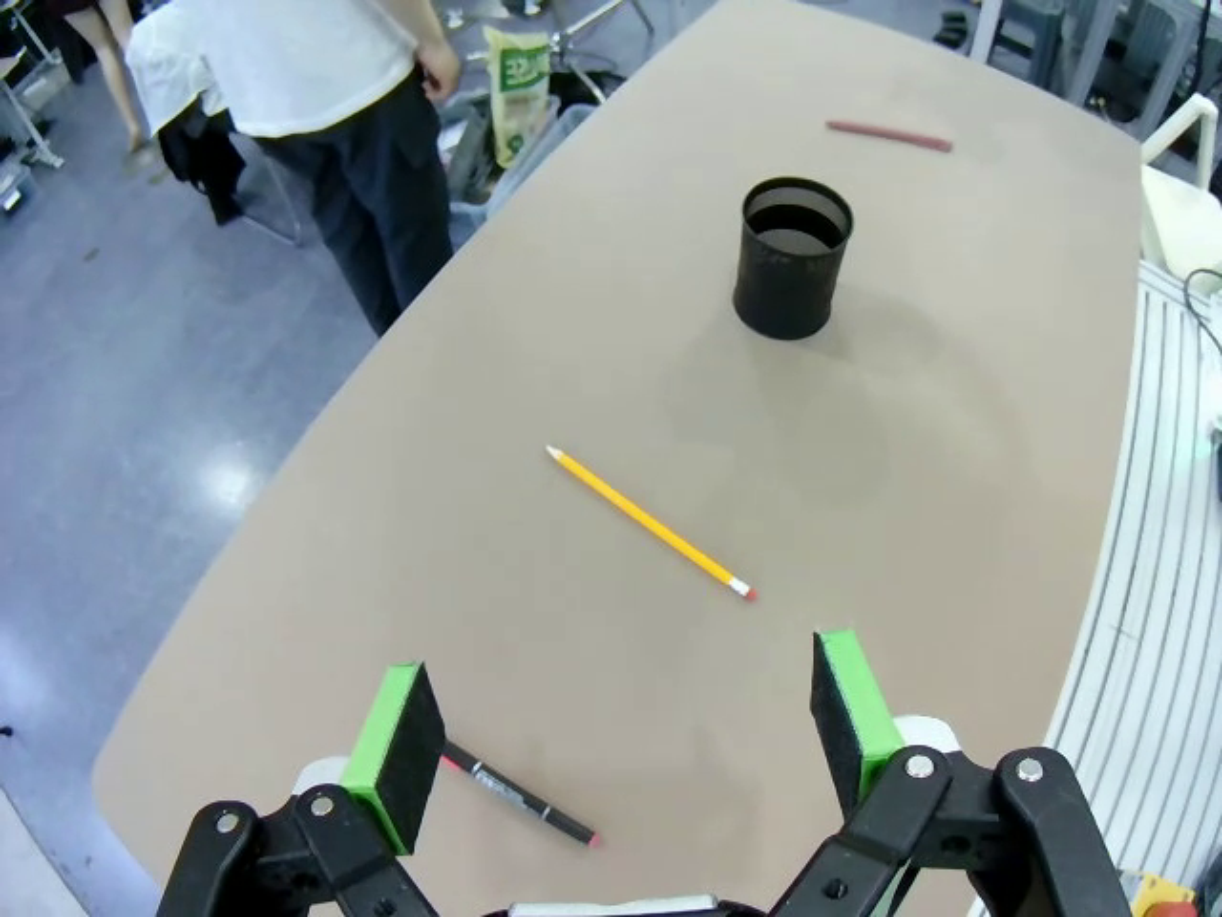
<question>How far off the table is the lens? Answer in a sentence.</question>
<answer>The camera is at 17.6 inches.</answer>
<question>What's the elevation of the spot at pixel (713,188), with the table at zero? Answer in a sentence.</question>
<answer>It's 0.0 inches up.</answer>
